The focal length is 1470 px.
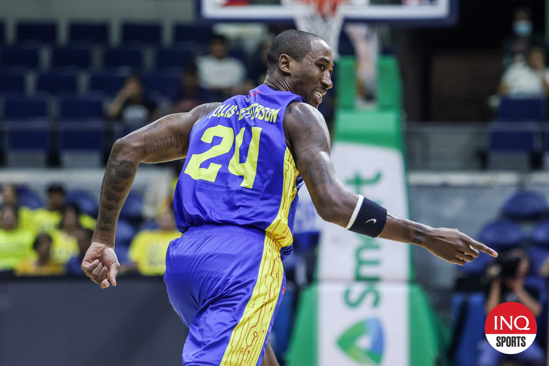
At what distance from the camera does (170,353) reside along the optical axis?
1090 centimetres

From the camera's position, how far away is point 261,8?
555 inches

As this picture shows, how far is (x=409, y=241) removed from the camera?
522 centimetres

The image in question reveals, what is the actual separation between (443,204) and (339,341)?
597 cm

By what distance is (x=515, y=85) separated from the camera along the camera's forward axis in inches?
753

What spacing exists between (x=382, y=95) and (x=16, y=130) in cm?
765

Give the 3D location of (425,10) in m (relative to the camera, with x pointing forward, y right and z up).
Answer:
(13.89, 1.42, 1.62)

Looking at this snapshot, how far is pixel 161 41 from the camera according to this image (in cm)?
2528

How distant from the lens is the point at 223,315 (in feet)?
17.0

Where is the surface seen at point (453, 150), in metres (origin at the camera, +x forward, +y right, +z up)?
(18.47, 2.24, 0.41)

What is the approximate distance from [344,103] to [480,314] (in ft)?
8.59

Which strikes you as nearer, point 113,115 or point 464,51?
point 113,115

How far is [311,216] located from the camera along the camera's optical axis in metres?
15.2

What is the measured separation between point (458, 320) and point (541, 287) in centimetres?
82

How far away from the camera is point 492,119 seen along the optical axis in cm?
2434

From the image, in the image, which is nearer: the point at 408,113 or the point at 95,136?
the point at 95,136

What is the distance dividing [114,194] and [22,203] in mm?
12470

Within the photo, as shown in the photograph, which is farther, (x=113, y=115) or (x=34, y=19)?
(x=34, y=19)

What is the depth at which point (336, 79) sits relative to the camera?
1959cm

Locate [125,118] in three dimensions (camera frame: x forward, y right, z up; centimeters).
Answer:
(1945, -197, 86)

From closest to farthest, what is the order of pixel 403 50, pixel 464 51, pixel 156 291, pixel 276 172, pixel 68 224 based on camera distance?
pixel 276 172, pixel 156 291, pixel 68 224, pixel 403 50, pixel 464 51

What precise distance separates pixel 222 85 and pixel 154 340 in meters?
9.31

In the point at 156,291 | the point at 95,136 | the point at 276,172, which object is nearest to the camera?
the point at 276,172
